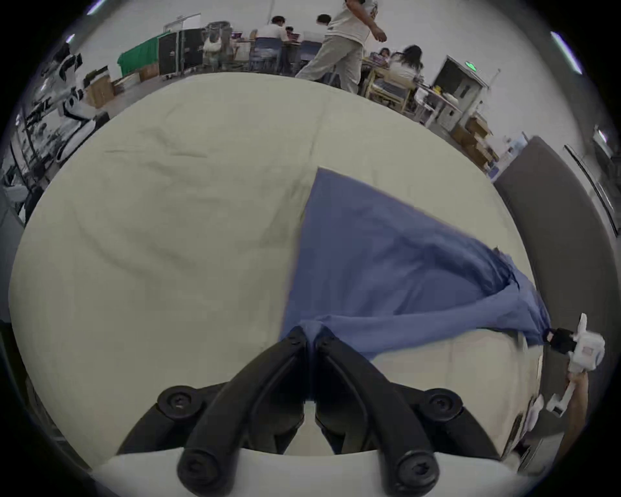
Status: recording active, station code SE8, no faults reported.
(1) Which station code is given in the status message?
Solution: SE8
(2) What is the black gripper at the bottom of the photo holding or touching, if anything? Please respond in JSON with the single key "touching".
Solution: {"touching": "blue cloth"}
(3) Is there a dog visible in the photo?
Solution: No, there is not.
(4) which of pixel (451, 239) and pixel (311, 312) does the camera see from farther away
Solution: pixel (451, 239)
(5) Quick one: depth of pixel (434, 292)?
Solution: 200 millimeters
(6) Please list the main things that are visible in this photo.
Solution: Blue cloth, pale table surface, grippers, people, chairs, boxes
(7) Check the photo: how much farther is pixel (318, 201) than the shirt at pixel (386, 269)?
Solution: 31 millimeters
